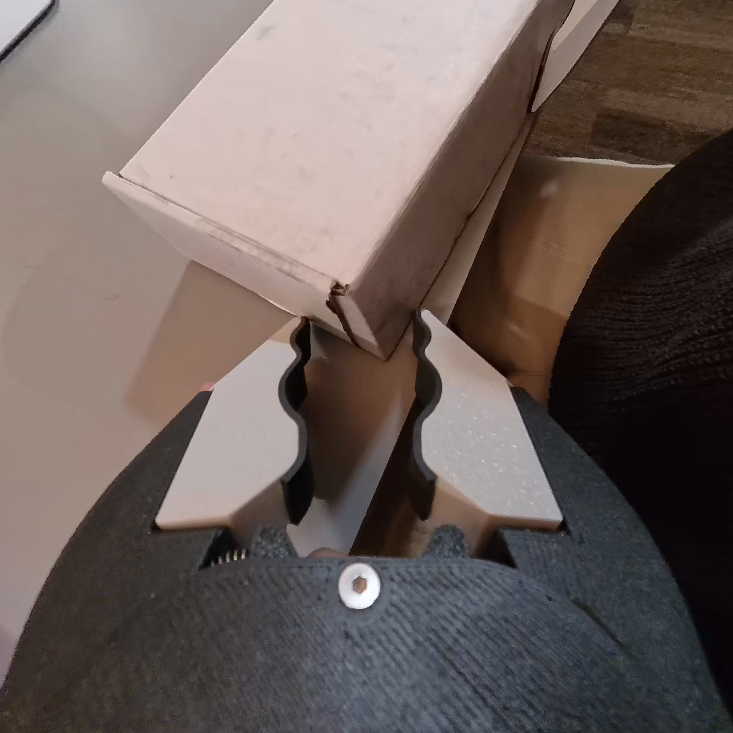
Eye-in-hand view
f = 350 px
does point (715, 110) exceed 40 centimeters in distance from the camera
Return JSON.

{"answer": true}

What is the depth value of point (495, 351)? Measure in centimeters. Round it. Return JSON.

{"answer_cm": 24}

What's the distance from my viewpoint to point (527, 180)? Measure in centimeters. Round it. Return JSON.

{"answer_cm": 26}

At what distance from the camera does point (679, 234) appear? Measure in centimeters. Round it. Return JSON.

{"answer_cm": 18}

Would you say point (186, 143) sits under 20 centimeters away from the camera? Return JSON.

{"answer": true}

